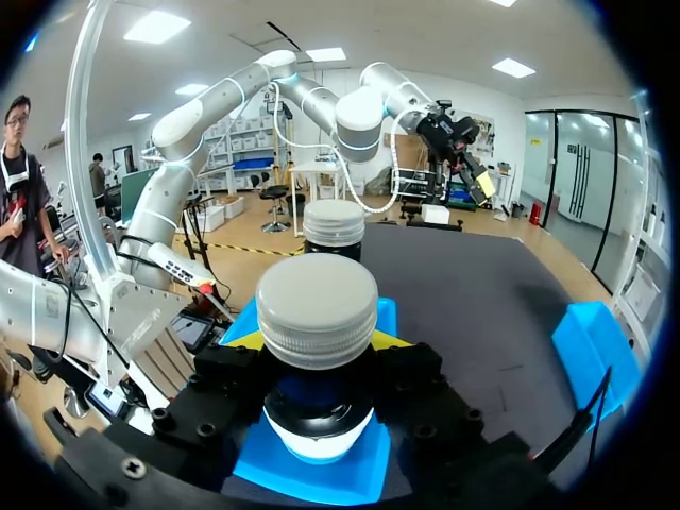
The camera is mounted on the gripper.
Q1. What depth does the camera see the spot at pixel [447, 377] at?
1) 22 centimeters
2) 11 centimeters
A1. 1

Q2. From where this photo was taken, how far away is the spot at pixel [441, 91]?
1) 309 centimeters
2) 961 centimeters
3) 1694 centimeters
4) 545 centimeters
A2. 1

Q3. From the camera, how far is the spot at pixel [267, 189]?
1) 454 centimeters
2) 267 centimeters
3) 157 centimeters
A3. 2

